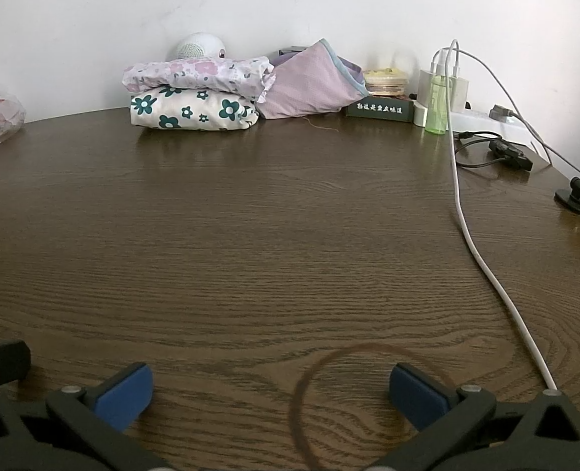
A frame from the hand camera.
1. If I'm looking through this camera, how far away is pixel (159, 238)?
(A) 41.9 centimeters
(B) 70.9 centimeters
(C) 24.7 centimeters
(C) 24.7 centimeters
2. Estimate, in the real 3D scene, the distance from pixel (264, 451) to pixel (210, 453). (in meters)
0.021 meters
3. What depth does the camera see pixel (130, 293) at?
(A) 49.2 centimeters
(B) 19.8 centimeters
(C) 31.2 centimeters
(B) 19.8 centimeters
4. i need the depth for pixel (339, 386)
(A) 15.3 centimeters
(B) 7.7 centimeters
(A) 15.3 centimeters
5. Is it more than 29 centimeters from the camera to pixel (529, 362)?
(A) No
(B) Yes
(A) No
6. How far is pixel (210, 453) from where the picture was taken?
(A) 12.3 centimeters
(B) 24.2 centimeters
(A) 12.3 centimeters
